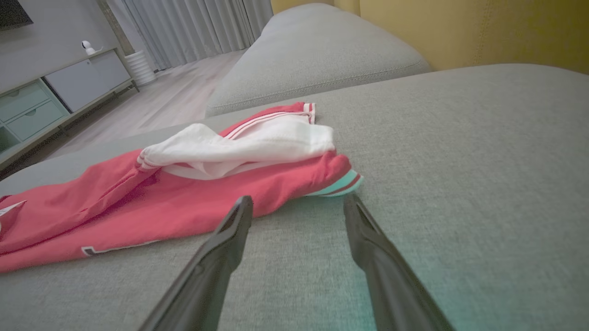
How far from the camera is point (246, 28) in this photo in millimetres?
3095

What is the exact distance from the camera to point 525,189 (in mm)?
141

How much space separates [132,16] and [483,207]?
14.465 feet

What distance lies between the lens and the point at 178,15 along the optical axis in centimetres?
301.2

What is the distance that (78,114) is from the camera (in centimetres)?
224.6

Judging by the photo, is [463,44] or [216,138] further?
[463,44]

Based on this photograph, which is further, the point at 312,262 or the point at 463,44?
the point at 463,44

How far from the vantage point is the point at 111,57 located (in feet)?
7.46

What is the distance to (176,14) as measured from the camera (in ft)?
9.88

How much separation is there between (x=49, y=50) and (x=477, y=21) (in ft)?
10.60

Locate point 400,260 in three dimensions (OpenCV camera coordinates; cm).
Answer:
(3.3, 2.4, 7.1)

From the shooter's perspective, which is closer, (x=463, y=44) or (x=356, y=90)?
(x=356, y=90)

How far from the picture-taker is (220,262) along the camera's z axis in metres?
0.07

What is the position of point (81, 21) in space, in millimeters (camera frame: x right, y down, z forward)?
(-2324, -1774, 2314)

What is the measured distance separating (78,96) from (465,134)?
2748 millimetres

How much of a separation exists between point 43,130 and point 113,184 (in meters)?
2.29

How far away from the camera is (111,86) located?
7.367 ft

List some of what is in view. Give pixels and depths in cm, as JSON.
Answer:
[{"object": "garment", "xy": [184, 202], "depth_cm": 18.3}]
